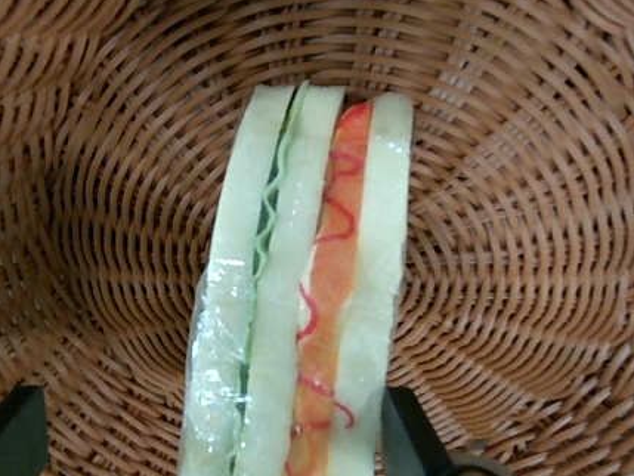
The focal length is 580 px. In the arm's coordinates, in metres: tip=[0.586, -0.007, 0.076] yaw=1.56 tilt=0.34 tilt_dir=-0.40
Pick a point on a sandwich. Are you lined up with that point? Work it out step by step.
Sandwich: pixel (210, 425)
Where the gripper would land: (218, 395)
Error right in the picture ≈ 0.002 m
Error up in the picture ≈ 0.007 m (measured parallel to the ground, though from here the point appears below the landing spot)
Picture right, in the arm's axes = (cos(yaw), sin(yaw)) = (cos(1.56), sin(1.56)) = (0.011, 1.000)
Picture up, in the arm's axes = (-sin(yaw), cos(yaw)) = (-1.000, 0.011)
Move = error right * picture right + error up * picture up = 0.002 * (0.011, 1.000) + 0.007 * (-1.000, 0.011) = (-0.007, 0.002) m
Target = tip + move = (0.586, -0.007) + (-0.007, 0.002) = (0.579, -0.005) m
Length of the move = sqrt((-0.007)^2 + 0.002^2) = 0.007 m
Lined up (within 0.02 m)? 0.007 < 0.02, so yes
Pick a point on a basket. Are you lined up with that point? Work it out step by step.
Basket: pixel (50, 219)
Where the gripper would land: (218, 395)
Error right in the picture ≈ -0.078 m
Error up in the picture ≈ 0.017 m
Picture right, in the arm's axes = (cos(yaw), sin(yaw)) = (cos(1.56), sin(1.56)) = (0.011, 1.000)
Picture up, in the arm's axes = (-sin(yaw), cos(yaw)) = (-1.000, 0.011)
Move = error right * picture right + error up * picture up = -0.078 * (0.011, 1.000) + 0.017 * (-1.000, 0.011) = (-0.018, -0.078) m
Target = tip + move = (0.586, -0.007) + (-0.018, -0.078) = (0.568, -0.085) m
Length of the move = sqrt((-0.018)^2 + (-0.078)^2) = 0.080 m
Lined up (within 0.02 m)? 0.080 >= 0.02, so no
